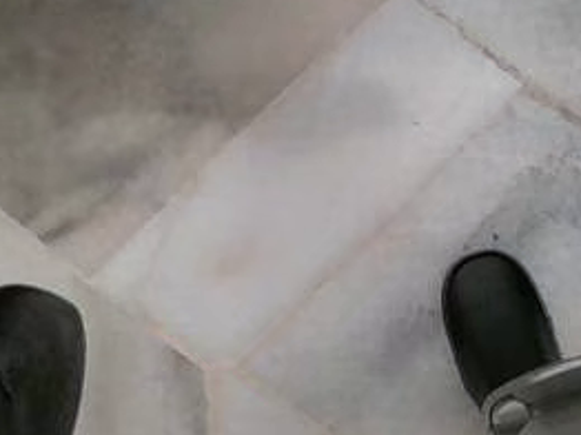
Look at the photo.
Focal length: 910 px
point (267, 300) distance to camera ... 0.657 meters
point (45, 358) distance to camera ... 0.086 meters
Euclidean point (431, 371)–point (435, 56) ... 0.222 meters
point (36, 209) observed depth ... 0.683 meters
